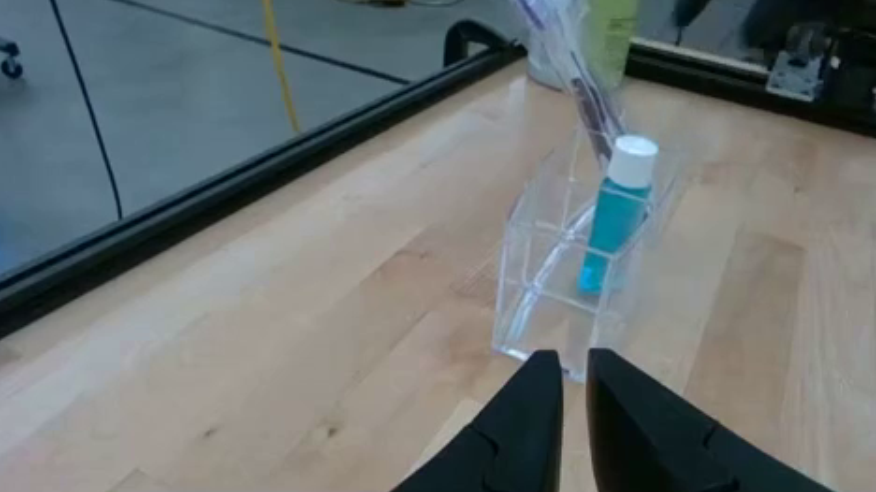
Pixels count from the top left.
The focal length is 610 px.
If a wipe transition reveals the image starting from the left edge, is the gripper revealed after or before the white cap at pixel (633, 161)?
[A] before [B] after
A
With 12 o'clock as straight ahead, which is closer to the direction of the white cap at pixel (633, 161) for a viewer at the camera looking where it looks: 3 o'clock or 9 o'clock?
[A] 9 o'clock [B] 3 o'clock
B
